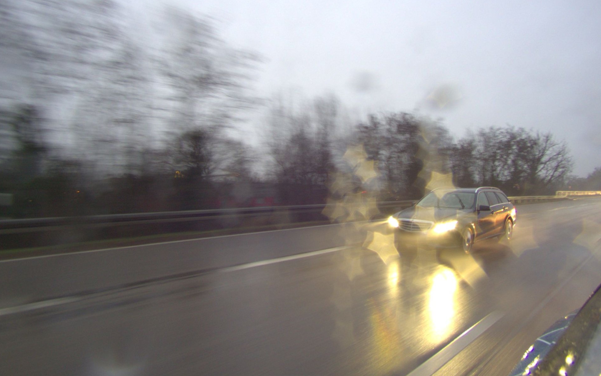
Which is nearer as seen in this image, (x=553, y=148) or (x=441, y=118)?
(x=441, y=118)

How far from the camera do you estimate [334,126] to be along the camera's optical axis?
19890 mm

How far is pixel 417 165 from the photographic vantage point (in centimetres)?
2580

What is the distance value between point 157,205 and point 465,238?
32.0 ft

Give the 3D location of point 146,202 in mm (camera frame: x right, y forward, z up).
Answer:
(-5326, 10764, -494)

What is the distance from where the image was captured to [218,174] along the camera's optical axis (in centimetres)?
1392

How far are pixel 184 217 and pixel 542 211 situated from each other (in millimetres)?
21561

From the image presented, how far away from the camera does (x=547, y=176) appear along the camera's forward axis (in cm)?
4961

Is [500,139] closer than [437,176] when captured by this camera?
No

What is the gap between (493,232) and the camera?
7959mm

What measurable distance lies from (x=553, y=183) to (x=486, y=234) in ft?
189

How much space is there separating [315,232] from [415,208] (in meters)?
3.47

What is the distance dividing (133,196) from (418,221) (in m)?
8.98

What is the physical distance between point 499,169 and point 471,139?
854cm

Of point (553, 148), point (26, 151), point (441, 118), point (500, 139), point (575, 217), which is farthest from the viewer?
point (553, 148)

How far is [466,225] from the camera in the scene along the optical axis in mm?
6956

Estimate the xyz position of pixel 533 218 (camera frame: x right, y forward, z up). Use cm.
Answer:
(1083, 1478, -139)

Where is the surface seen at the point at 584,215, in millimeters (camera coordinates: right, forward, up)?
(15110, 16930, -1378)

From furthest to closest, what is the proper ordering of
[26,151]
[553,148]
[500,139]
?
1. [553,148]
2. [500,139]
3. [26,151]

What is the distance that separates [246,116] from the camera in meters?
16.8

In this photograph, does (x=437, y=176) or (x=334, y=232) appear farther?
(x=437, y=176)

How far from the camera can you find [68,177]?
30.8ft

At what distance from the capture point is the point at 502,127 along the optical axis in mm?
38561
